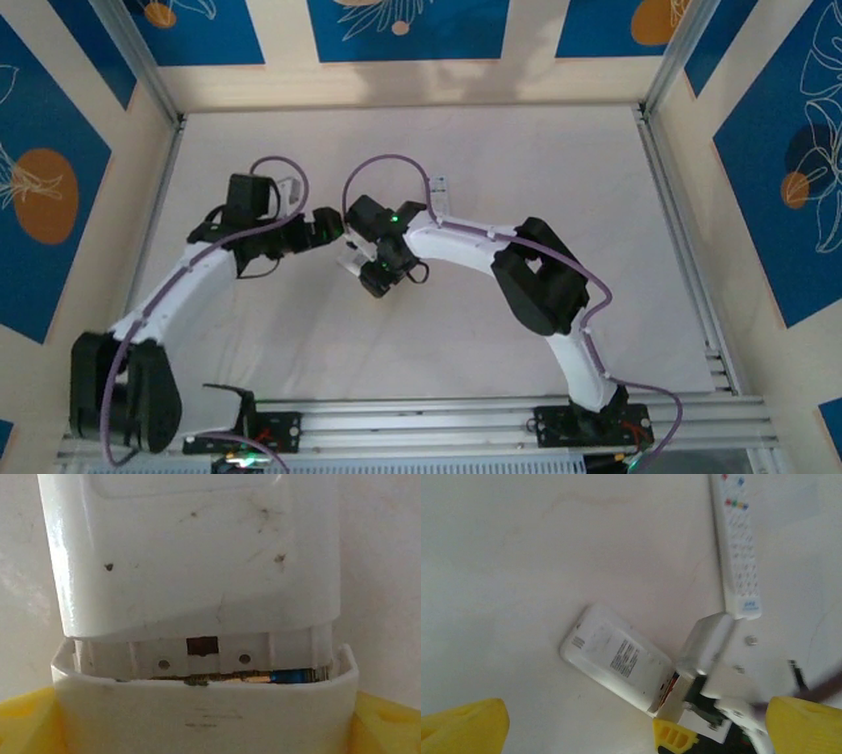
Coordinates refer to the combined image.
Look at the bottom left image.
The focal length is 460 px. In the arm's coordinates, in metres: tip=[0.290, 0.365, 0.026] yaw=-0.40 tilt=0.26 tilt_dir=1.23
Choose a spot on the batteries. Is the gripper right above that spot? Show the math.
Batteries: at (295, 675)
Where the gripper would land: (206, 711)
Offset right in the picture ~ 0.015 m
Offset up in the picture ~ 0.013 m
Picture right, in the arm's axes = (cos(yaw), sin(yaw)) = (cos(-0.40), sin(-0.40)) = (0.921, -0.389)
Picture up, in the arm's axes = (-sin(yaw), cos(yaw)) = (0.389, 0.921)
Move = offset right * picture right + offset up * picture up = 0.015 * (0.921, -0.389) + 0.013 * (0.389, 0.921) = (0.019, 0.006) m
Goal = tip + move = (0.290, 0.365) + (0.019, 0.006) = (0.309, 0.371) m
Distance to move = sqrt(0.019**2 + 0.006**2) = 0.01992 m
Lined up (within 0.02 m)? 0.01992 < 0.02, so yes
